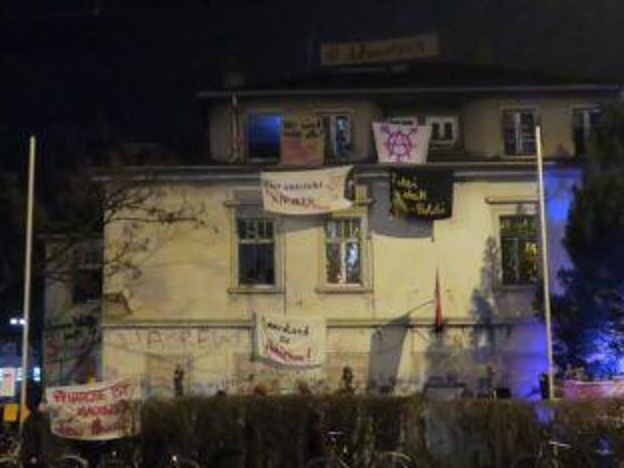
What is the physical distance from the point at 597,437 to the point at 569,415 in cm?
58

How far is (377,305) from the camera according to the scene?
2986cm

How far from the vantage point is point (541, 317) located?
29.4m

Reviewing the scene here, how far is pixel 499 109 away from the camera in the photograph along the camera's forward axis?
32612 mm

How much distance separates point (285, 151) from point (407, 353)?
22.3ft

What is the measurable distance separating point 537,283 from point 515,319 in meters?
1.14

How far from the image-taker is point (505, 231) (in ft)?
100

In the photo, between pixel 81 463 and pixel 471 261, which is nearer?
pixel 81 463

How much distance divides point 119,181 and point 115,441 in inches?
497

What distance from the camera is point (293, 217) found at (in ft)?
98.5

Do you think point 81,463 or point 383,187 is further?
point 383,187

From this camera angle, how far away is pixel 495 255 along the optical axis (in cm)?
3028

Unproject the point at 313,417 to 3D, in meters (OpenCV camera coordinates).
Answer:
(0.01, 3.05, 18.06)

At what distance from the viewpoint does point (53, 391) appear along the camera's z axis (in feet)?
60.1

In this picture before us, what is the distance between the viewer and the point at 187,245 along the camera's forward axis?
3000 cm

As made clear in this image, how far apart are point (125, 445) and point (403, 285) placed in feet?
43.9

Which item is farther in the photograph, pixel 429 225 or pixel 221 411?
pixel 429 225

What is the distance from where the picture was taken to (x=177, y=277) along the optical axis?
2984cm

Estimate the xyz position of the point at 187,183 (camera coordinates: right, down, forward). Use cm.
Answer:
(-350, -143, 3010)

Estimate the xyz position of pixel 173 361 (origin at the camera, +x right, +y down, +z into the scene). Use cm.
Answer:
(-381, 349, 2940)

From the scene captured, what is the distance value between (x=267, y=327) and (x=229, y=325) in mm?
1382
